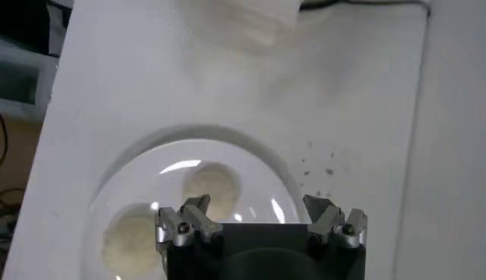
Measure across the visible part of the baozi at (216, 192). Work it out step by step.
True span ≈ 8.0 cm
Opposite edges: (193, 175), (234, 205)
Span in the image = √((234 − 193)² + (205 − 175)²) = 51 px
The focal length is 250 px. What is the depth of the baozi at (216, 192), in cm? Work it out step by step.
Depth = focal length × true span ÷ span in the image = 250 × 8.0 ÷ 51 = 39.2 cm
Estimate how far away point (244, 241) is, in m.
0.150
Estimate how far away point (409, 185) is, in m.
0.448
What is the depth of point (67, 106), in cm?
36.2
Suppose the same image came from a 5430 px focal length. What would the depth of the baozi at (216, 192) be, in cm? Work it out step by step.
Depth = focal length × true span ÷ span in the image = 5430 × 8.0 ÷ 51 = 851.8 cm
